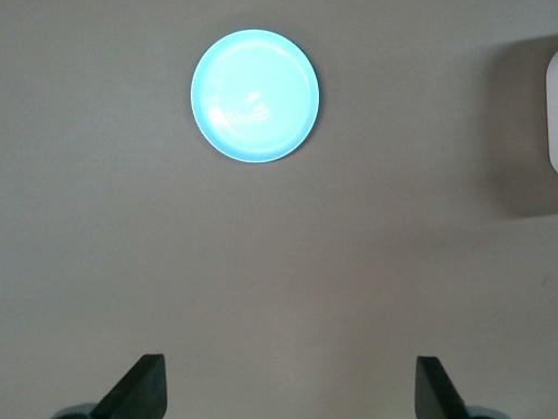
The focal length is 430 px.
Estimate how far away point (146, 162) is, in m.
0.65
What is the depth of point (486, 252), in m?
0.66
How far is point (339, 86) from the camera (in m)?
0.62
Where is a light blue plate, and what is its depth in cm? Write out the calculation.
Location: (253, 83)
Endpoints: (254, 30), (254, 161)
Size in pixels = 161 - 30 = 131 px
Physical size: about 18.4 cm
Depth = focal length * physical size / size in pixels = 430 * 18.4 / 131 = 60.4 cm
